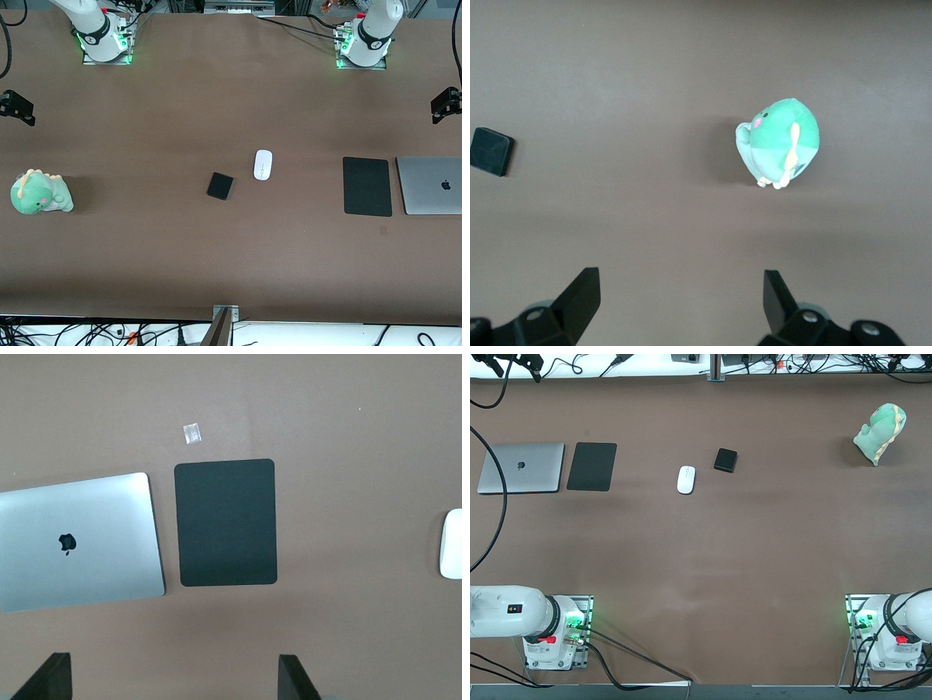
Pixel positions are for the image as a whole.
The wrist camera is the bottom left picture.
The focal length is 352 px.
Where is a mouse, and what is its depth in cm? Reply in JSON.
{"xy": [461, 556], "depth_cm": 54.8}
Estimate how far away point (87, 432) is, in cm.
58.7
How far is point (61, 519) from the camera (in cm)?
59.9
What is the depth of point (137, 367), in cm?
56.7
